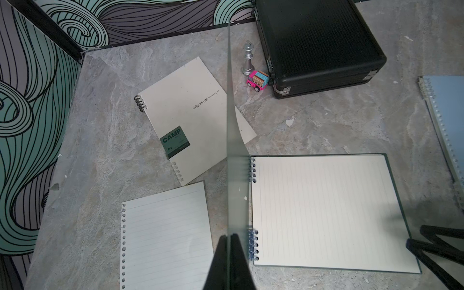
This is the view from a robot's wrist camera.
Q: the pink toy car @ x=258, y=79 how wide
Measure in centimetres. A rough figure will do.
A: approximately 5 cm
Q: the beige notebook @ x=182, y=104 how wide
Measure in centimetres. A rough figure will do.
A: approximately 18 cm
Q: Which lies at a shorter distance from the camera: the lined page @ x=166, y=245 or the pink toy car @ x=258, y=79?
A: the lined page
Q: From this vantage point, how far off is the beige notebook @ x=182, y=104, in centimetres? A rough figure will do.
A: approximately 40 cm
